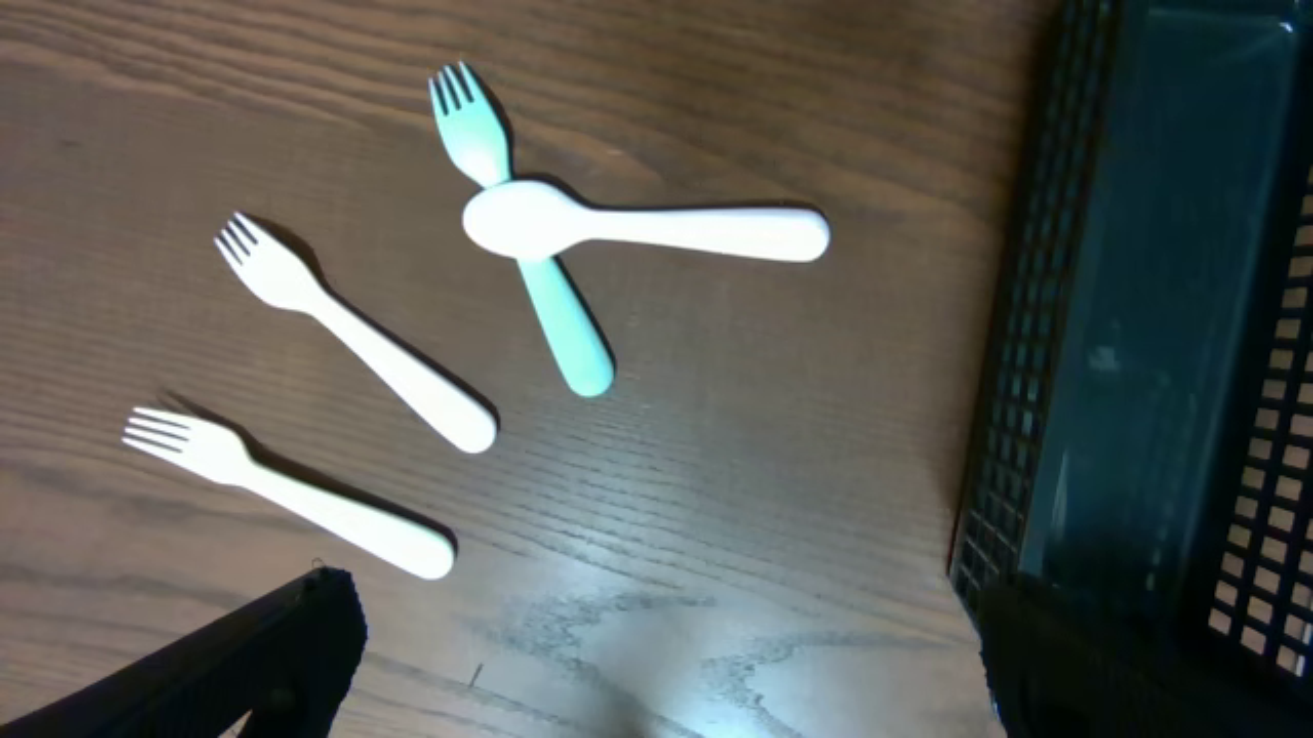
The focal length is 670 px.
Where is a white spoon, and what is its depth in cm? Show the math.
Position in the image: (526, 222)
Opposite edges: (464, 219), (825, 222)
Size in the image = sqrt((825 - 464)**2 + (222 - 219)**2) = 361 px
True size ~ 15.8 cm
Distance from the camera = focal length * true size / size in the image = 670 * 15.8 / 361 = 29.3 cm
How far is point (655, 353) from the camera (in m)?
0.300
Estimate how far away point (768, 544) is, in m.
0.305
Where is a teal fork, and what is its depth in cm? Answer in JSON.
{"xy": [472, 132], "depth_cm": 28.9}
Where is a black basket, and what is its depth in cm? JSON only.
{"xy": [1137, 501], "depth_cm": 28.6}
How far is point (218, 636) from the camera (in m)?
0.071
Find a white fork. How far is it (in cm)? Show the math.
Position in the image: (275, 275)
Opposite edges: (222, 232), (487, 445)
Size in the image = sqrt((487 - 222)**2 + (445 - 232)**2) = 340 px
True size ~ 15.8 cm
Distance from the camera = focal length * true size / size in the image = 670 * 15.8 / 340 = 31.1 cm
